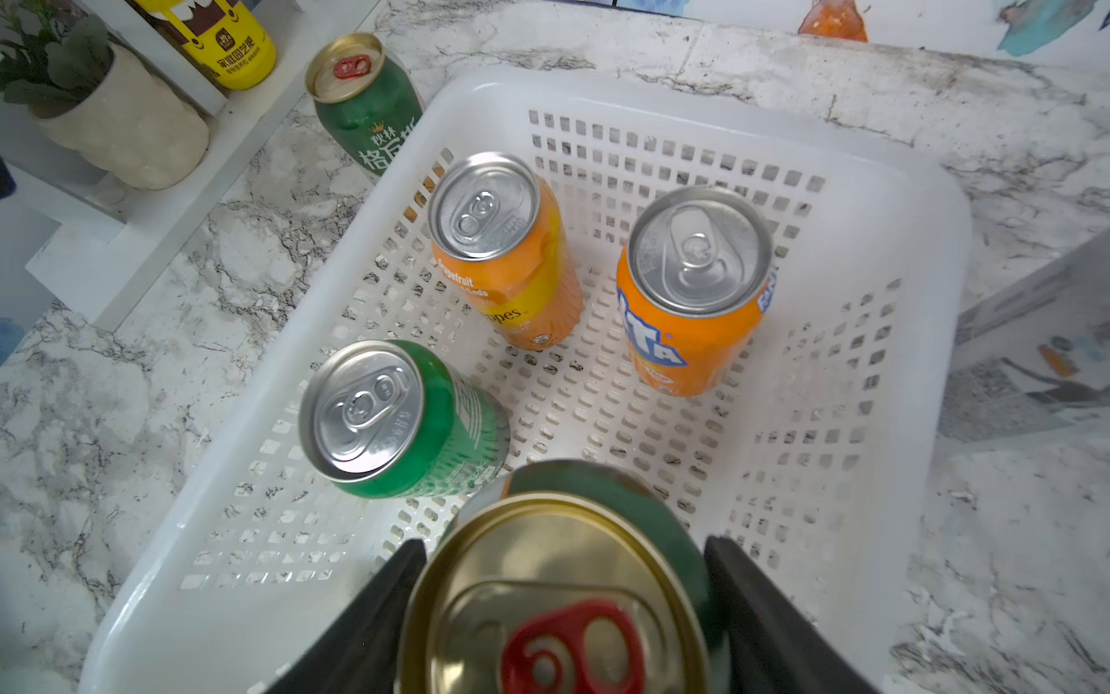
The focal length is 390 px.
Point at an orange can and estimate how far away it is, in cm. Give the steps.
Position in the image: (695, 273)
Edge pixels: (621, 253), (759, 322)
Span in pixels = sqrt((759 - 621)**2 + (322 - 253)**2) = 154 px
Physical span ~ 5.8 cm
Distance = focal length * physical span / span in pixels = 390 * 5.8 / 154 = 14.7 cm
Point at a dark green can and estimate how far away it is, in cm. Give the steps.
Position in the image: (360, 88)
Edge pixels: (328, 132), (402, 68)
Span in pixels = sqrt((402 - 328)**2 + (132 - 68)**2) = 98 px
Physical span ~ 6.0 cm
Distance = focal length * physical span / span in pixels = 390 * 6.0 / 98 = 23.9 cm
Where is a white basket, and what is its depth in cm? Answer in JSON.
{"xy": [788, 461], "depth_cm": 18.9}
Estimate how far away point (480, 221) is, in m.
0.173
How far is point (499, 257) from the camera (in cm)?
16.7
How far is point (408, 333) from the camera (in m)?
0.233
